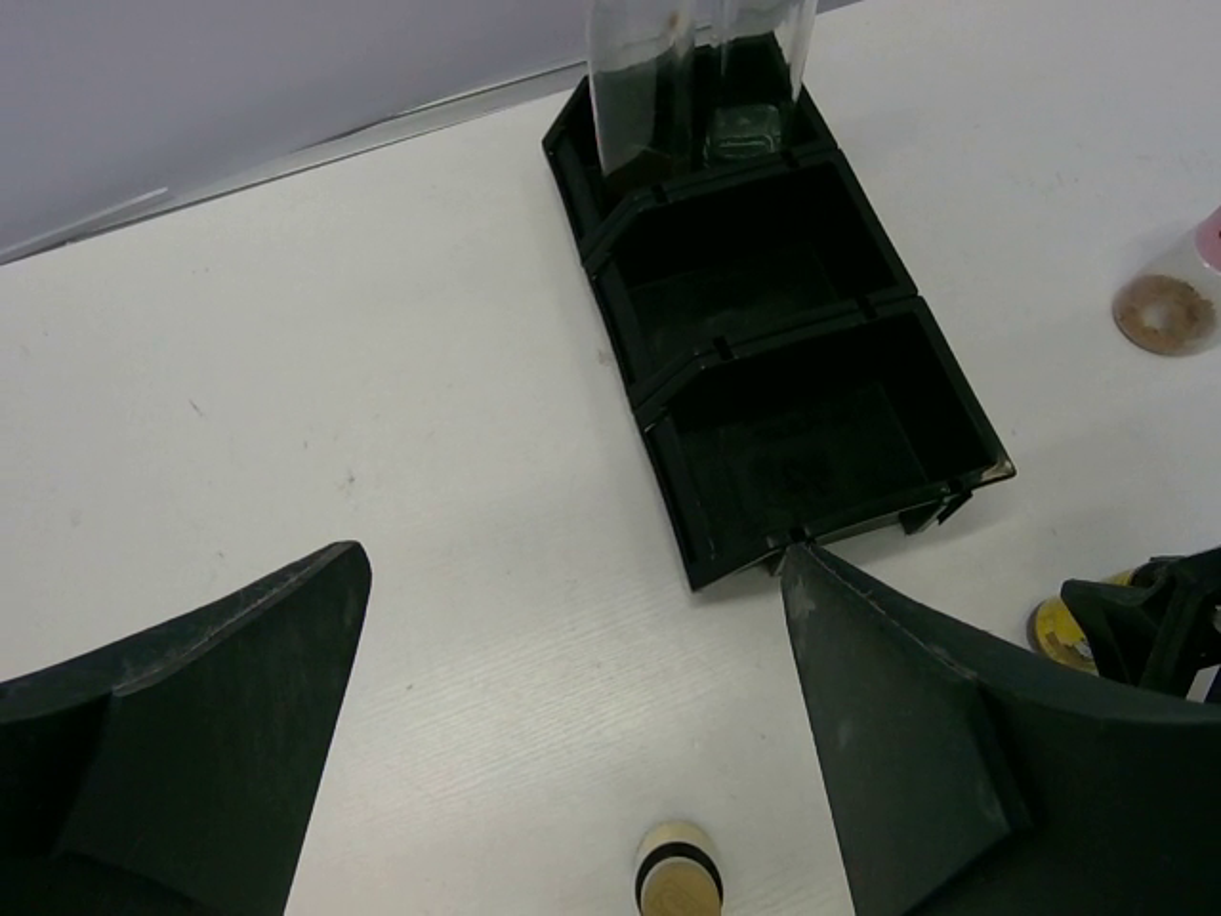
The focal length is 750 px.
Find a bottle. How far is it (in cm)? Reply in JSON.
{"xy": [641, 39], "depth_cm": 40.5}
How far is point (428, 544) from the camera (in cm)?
47.7
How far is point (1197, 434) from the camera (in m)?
0.470
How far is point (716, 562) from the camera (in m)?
0.414
